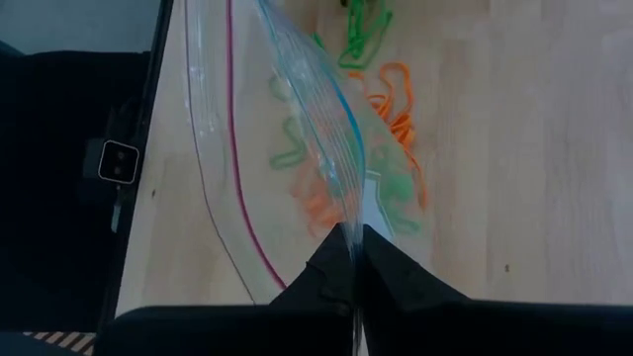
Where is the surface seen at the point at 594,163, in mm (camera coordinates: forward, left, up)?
(257, -225, 13)

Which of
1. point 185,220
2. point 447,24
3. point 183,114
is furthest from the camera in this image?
point 183,114

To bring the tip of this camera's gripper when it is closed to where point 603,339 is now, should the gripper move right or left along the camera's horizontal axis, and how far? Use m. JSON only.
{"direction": "right", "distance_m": 0.021}

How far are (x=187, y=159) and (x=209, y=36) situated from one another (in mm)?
156

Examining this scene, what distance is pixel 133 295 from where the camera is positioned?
0.356 metres

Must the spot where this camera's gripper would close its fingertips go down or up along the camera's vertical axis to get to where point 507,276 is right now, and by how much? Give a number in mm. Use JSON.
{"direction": "down", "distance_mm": 61}

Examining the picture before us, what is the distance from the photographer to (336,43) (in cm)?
34.0

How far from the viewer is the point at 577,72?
27.2cm

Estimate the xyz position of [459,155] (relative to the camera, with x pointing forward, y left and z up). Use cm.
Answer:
(28.7, -12.7, 2.1)

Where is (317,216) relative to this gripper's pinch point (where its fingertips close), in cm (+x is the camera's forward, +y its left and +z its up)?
(20.4, 1.1, -1.7)

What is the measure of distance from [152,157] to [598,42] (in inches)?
18.18

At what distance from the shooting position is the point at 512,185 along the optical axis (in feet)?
0.889

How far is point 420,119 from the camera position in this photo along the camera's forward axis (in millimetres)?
302

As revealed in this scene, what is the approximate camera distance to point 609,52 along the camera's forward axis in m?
0.268

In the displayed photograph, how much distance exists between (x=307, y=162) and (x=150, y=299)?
0.751 feet

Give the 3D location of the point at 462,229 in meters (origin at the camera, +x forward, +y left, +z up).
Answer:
(0.276, -0.124, -0.043)

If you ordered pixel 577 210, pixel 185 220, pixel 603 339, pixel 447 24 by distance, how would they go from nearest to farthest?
1. pixel 603 339
2. pixel 577 210
3. pixel 447 24
4. pixel 185 220

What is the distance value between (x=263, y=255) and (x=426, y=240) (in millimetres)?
157

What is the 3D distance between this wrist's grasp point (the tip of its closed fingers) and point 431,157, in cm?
21.0

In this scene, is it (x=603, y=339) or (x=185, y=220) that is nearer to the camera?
(x=603, y=339)

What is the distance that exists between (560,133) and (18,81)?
2.262 ft

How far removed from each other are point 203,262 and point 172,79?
227mm

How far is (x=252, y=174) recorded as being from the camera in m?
0.341

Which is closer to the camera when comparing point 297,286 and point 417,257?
point 297,286

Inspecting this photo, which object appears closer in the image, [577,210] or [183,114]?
[577,210]

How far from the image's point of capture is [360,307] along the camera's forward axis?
0.282ft

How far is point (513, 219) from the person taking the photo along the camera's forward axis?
26.6 cm
